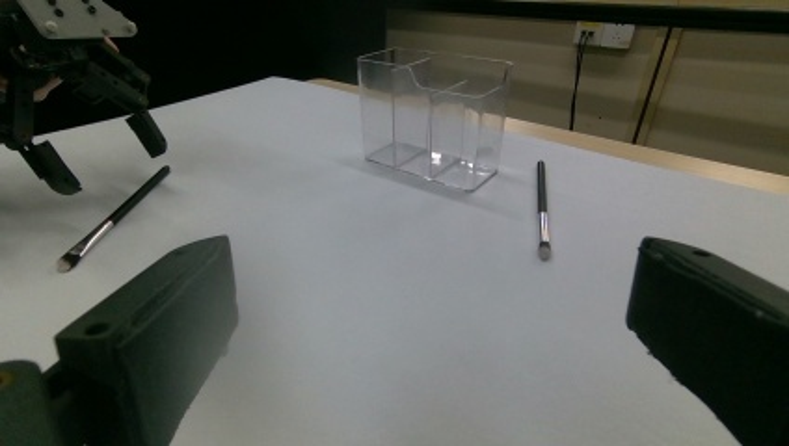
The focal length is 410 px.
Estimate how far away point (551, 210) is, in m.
0.328
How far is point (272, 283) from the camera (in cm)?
26.4
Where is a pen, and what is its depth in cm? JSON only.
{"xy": [67, 262], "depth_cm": 27.9}
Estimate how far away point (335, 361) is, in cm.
21.2
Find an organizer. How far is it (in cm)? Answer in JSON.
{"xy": [430, 93], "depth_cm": 32.9}
